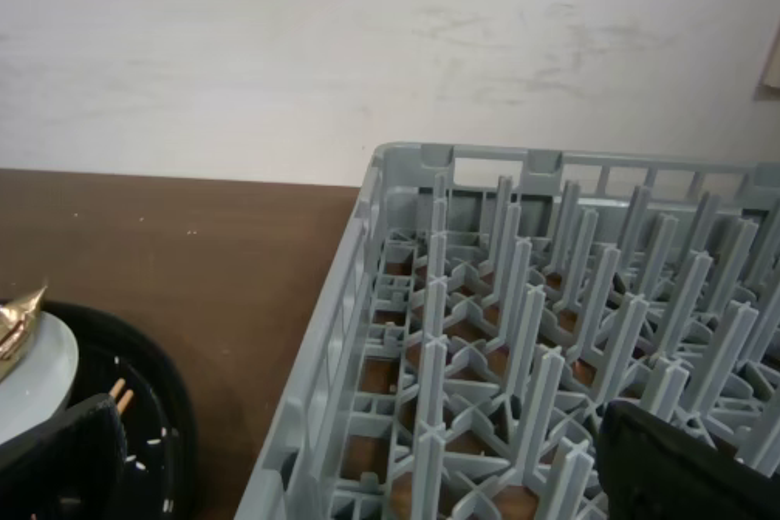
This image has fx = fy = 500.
Operator: What lateral offset do the fingertips have to make up to be aligned with the plate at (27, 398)? Answer in a sentence.
Robot: To line the gripper up with the plate, it needs to move 0.213 m to the left.
Operator: Along the approach direction, how far is the plate past the fingertips? Answer in a sentence.
Robot: The remaining forward travel before the fingers are even with the plate is 0.174 m.
